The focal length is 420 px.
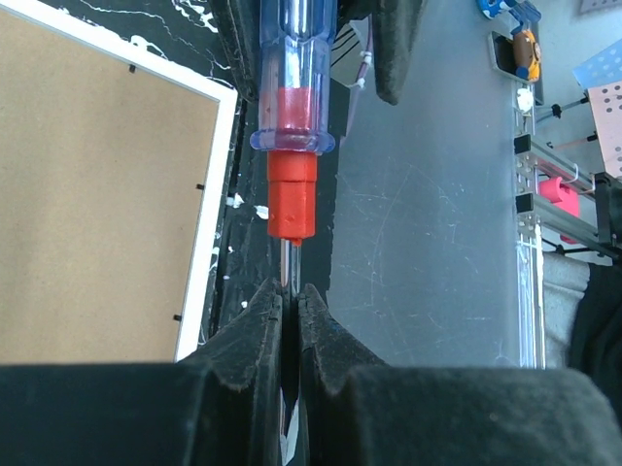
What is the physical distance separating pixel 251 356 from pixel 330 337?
1.9cm

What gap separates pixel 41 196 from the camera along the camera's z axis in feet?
0.94

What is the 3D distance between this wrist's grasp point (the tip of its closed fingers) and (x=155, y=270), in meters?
0.21

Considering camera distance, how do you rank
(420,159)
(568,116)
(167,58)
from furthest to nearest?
(568,116)
(420,159)
(167,58)

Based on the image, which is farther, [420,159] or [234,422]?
[420,159]

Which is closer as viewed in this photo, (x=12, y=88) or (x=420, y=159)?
(x=12, y=88)

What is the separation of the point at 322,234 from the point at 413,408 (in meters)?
0.41

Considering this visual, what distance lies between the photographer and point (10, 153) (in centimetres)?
27.9

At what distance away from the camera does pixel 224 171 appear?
377mm

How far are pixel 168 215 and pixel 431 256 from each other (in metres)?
0.35

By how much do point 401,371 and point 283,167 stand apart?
87mm

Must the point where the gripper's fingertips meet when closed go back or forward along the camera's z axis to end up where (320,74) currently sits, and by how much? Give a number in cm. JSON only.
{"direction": "back", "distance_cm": 3.7}

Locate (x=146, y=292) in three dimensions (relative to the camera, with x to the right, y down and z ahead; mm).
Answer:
(-128, 46, 320)

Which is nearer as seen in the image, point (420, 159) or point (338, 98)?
point (338, 98)

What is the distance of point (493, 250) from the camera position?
25.53 inches

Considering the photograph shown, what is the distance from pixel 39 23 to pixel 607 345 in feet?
3.58

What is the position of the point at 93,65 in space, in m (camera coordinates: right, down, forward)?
(-0.170, -0.132, 0.322)

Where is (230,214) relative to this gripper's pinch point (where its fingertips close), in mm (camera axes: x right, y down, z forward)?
(-67, -37, 240)

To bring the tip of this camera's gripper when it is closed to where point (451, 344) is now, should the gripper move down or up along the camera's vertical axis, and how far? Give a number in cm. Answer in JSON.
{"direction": "down", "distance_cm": 12.6}

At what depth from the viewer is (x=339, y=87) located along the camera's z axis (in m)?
0.50

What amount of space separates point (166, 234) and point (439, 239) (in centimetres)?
37.2

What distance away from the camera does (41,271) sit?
0.28 m

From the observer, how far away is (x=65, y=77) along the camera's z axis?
0.31 metres

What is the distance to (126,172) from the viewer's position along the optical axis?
32.5 cm

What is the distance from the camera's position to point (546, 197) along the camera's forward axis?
77.2 centimetres

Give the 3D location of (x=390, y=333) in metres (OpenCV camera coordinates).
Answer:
(0.091, 0.116, 0.486)

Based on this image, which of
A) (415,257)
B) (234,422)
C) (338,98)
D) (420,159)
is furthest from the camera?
(420,159)
